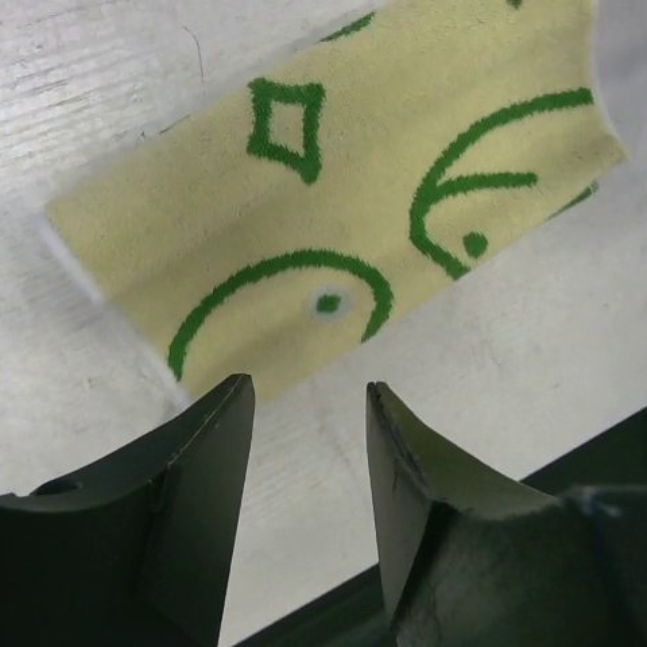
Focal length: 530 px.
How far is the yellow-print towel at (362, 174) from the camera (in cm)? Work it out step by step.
Physical size ≈ 26.3 cm
Edge pixels: (129, 320), (589, 34)
Size in the image = √((589 - 129)² + (320 - 34)²) = 542 px
Depth = focal length · physical size / size in the image = 530 · 26.3 / 542 = 25.7 cm
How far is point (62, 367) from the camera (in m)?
0.223
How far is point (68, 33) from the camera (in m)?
0.188
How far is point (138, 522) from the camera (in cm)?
6.3
